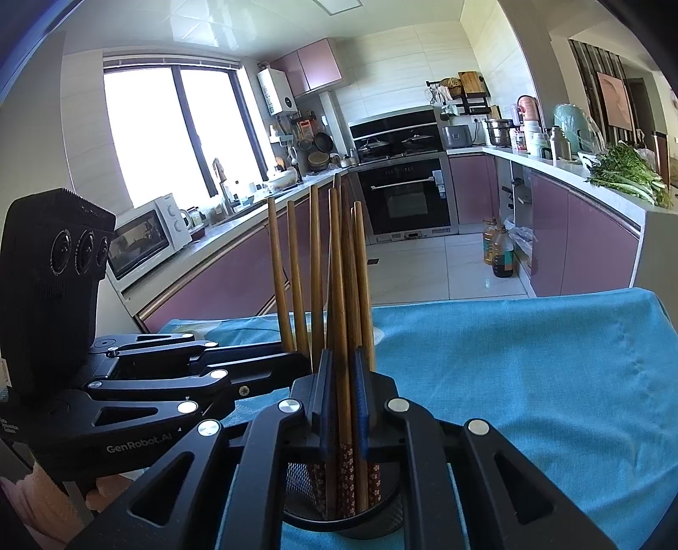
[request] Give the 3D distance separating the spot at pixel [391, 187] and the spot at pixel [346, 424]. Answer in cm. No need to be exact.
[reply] 233 cm
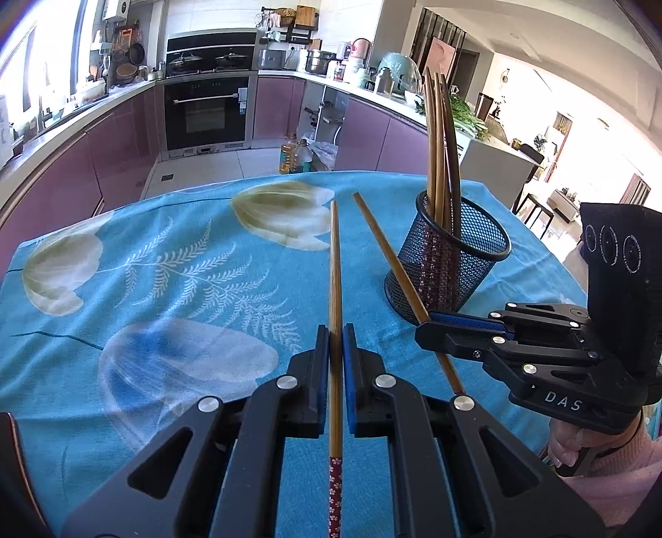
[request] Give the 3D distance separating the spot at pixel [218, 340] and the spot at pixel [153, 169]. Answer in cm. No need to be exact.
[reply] 226 cm
